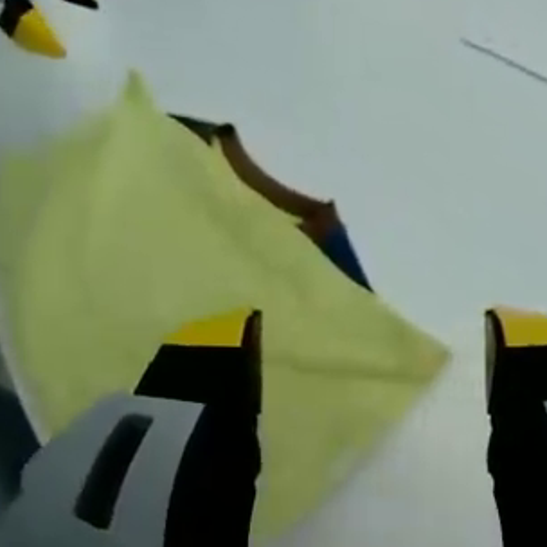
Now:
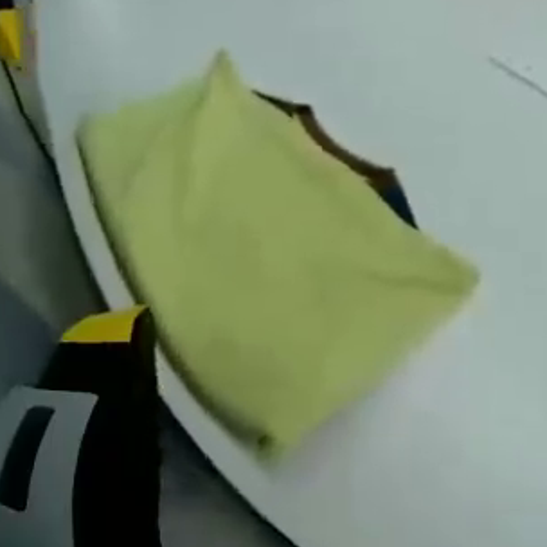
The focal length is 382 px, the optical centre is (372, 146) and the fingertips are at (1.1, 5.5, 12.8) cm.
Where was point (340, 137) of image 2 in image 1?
[269, 165]
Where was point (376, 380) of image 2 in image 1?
[307, 507]
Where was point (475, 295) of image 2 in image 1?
[446, 378]
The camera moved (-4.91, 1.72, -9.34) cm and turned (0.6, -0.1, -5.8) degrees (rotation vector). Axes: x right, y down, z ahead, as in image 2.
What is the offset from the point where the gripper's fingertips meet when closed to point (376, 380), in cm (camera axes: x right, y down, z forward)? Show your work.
In image 1: (307, 507)
Lens distortion: too large to triangulate
Depth by eye: about 20.9 cm
Right of the camera: about 0.3 cm
Down from the camera: about 14.8 cm
Offset = (right, down, depth) - fingertips = (0.3, 14.8, 20.9) - (1.1, 5.5, 12.8) = (-0.8, 9.3, 8.1) cm
Between the fingers? no
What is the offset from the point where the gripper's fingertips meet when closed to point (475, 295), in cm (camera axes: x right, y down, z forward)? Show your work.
In image 1: (446, 378)
Lens distortion: too large to triangulate
Depth by eye: about 26.6 cm
Right of the camera: about 7.8 cm
Down from the camera: about 11.4 cm
Offset = (right, down, depth) - fingertips = (7.8, 11.4, 26.6) - (1.1, 5.5, 12.8) = (6.7, 5.9, 13.8) cm
Between the fingers? no
